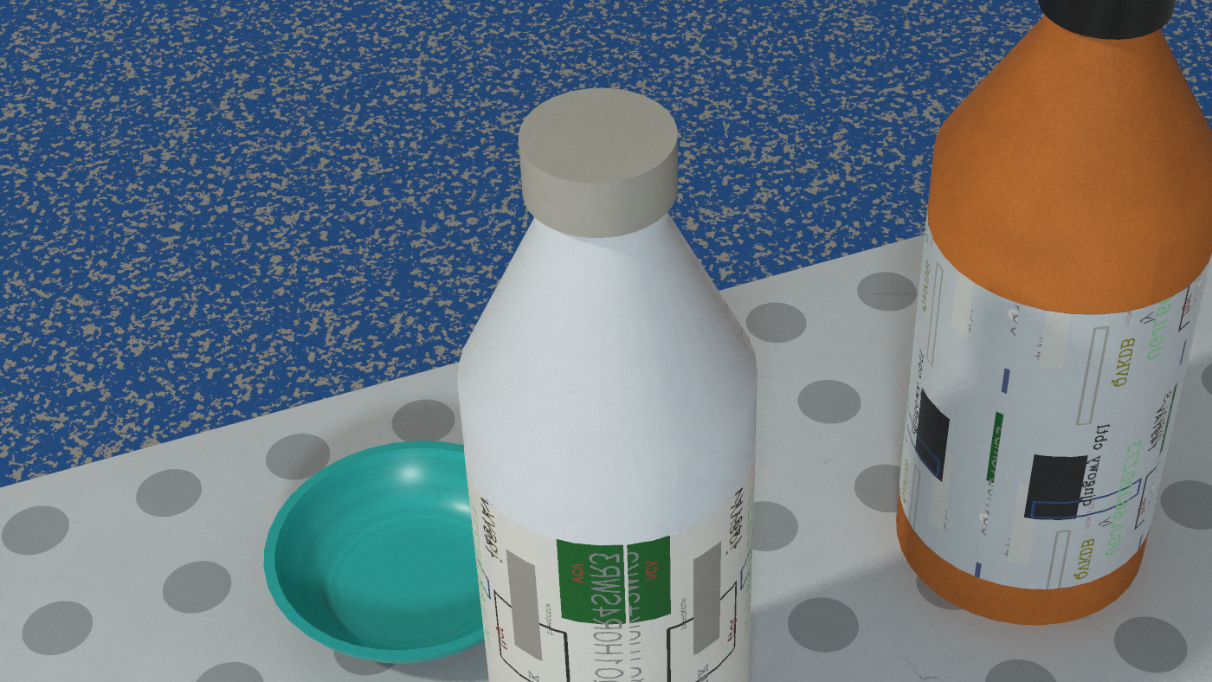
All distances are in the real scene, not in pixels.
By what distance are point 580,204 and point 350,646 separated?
192 millimetres

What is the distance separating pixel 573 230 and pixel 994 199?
0.423ft

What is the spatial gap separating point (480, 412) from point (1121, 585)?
0.732 ft

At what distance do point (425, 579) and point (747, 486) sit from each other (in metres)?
0.157

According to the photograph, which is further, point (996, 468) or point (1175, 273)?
point (996, 468)

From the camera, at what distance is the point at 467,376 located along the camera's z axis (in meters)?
0.412

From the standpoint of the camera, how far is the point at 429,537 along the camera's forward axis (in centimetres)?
56.7

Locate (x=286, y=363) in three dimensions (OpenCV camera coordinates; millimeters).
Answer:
(-304, 22, 1906)

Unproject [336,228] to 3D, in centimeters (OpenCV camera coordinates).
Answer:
(-27.7, -11.6, 205.6)

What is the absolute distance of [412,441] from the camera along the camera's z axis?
1.883ft

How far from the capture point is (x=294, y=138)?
7.128 feet

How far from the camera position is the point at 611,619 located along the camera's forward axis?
42.4 centimetres

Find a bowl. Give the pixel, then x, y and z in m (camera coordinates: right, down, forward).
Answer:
[381,555], at (-0.063, 0.060, 0.562)

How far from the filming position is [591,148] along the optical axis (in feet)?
1.227

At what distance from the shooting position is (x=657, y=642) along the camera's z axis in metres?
0.432

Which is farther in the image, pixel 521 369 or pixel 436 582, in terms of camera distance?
pixel 436 582

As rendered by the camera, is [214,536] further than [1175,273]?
Yes

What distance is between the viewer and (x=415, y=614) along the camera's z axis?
54.6 cm
